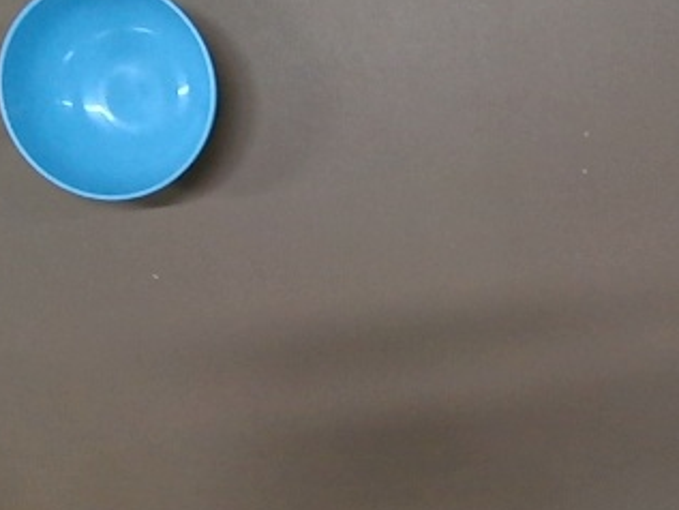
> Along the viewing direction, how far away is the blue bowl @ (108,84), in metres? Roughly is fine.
0.57 metres
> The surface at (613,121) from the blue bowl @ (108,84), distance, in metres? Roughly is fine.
0.34 metres
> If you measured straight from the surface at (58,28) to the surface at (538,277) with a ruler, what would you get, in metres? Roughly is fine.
0.35 metres
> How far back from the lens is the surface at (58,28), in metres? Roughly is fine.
0.54 metres
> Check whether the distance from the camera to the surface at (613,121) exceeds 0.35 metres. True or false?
True
